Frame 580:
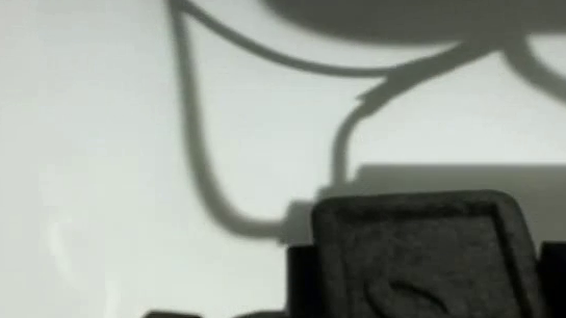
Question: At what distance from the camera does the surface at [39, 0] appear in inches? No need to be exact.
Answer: About 18 in

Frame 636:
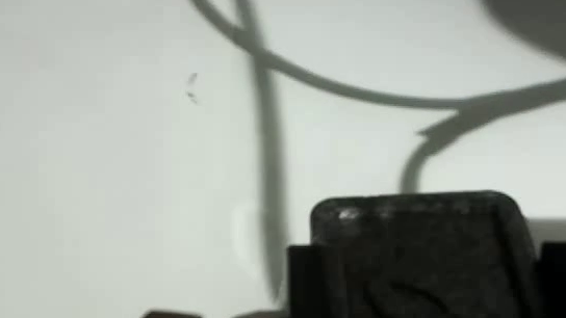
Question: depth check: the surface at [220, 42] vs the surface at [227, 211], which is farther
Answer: The surface at [220, 42]

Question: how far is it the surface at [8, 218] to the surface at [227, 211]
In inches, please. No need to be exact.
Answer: About 3 in

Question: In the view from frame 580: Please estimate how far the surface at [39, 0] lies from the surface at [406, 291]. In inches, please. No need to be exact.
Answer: About 14 in

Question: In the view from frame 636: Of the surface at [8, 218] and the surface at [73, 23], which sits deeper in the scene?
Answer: The surface at [73, 23]

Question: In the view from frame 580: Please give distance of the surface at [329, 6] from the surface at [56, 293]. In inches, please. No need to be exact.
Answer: About 11 in

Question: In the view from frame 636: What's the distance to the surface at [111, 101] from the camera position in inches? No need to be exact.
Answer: About 12 in

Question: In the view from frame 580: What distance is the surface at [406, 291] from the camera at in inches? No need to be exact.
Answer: About 6 in

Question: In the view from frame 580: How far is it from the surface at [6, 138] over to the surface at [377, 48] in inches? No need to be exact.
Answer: About 8 in

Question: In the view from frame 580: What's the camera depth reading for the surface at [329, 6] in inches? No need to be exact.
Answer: About 18 in

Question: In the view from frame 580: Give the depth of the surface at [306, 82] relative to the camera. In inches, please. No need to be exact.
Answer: About 15 in

